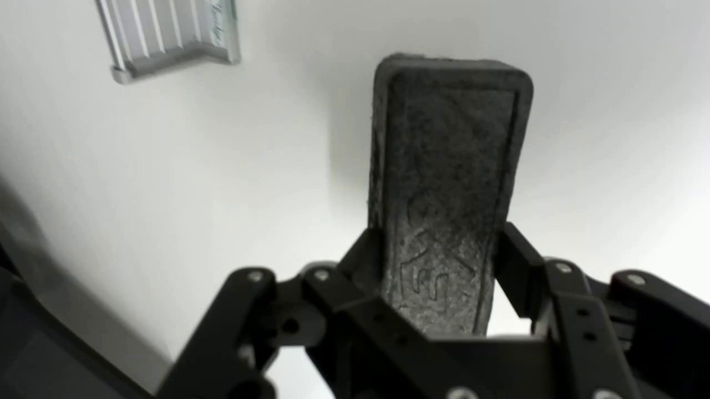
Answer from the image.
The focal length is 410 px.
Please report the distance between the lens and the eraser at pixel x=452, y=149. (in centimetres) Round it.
14

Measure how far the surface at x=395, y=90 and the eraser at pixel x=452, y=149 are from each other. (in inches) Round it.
1

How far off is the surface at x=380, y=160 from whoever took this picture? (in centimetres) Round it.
14

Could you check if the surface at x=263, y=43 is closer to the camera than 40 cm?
yes

